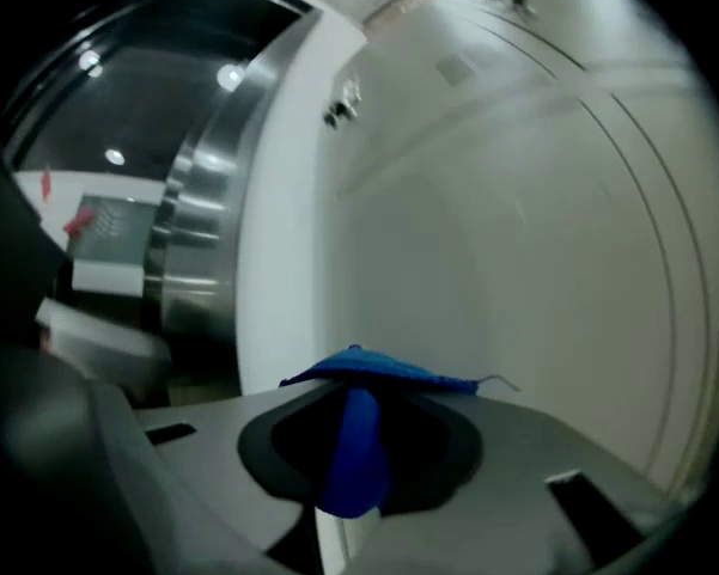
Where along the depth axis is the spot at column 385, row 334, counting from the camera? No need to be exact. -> 14 cm
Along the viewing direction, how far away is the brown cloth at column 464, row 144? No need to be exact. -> no brown cloth visible
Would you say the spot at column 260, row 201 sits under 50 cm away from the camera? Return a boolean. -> true
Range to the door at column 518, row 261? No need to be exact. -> 8 cm
